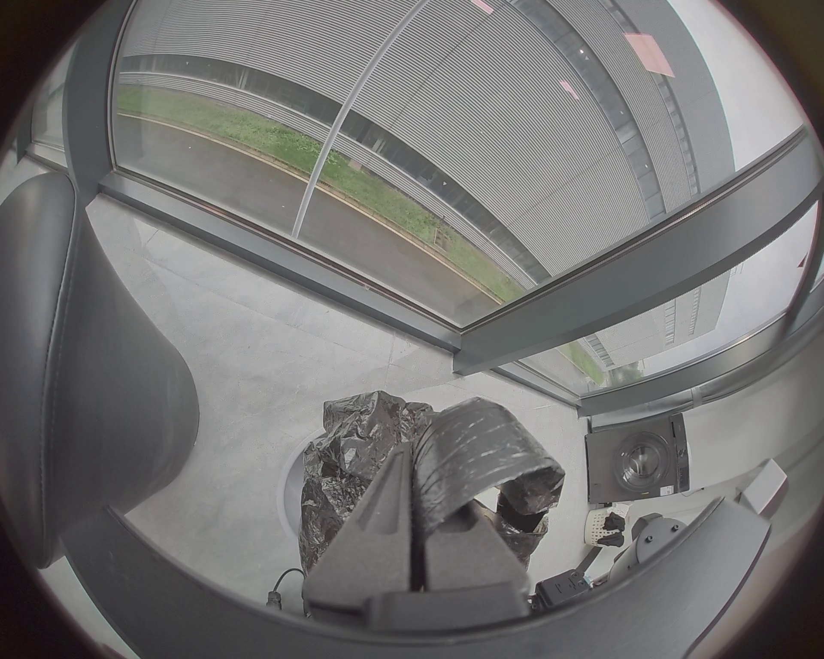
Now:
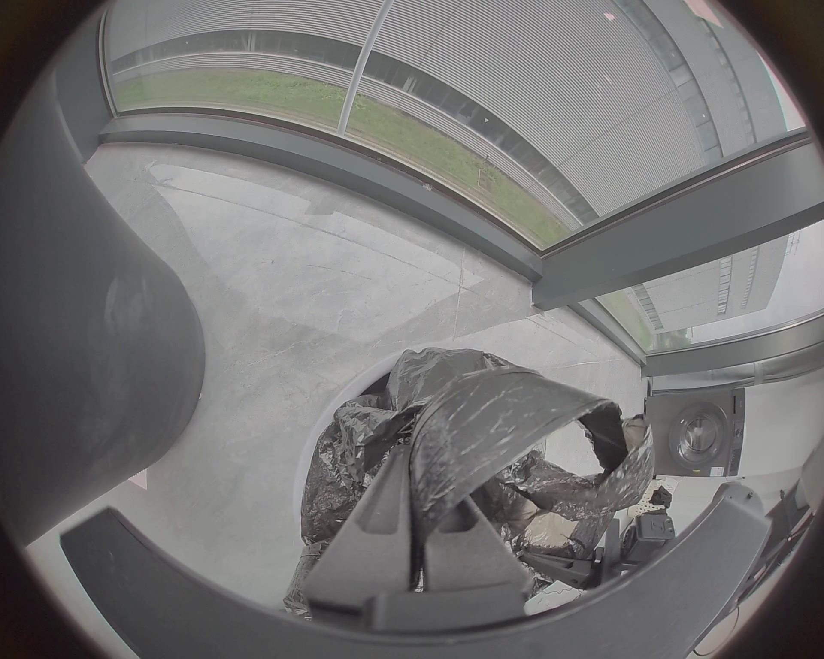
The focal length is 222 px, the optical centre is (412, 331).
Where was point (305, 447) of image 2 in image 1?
[273, 482]
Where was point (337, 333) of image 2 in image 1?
[295, 402]
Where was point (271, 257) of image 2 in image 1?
[248, 343]
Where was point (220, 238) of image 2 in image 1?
[210, 324]
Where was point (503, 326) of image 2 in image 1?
[425, 392]
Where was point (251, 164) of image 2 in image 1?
[233, 260]
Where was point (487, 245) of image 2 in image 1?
[412, 329]
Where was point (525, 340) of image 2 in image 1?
[445, 401]
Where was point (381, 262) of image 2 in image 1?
[328, 348]
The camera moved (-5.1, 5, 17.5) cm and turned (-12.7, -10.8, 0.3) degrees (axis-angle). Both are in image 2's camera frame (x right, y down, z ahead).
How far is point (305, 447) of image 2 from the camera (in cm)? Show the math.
Same point in image 1: (273, 482)
Lens distortion: too large to triangulate
Depth by eye ≈ 30.6 cm
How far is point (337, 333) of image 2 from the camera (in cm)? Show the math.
Same point in image 1: (295, 402)
Lens distortion: too large to triangulate
Depth by eye ≈ 36.2 cm
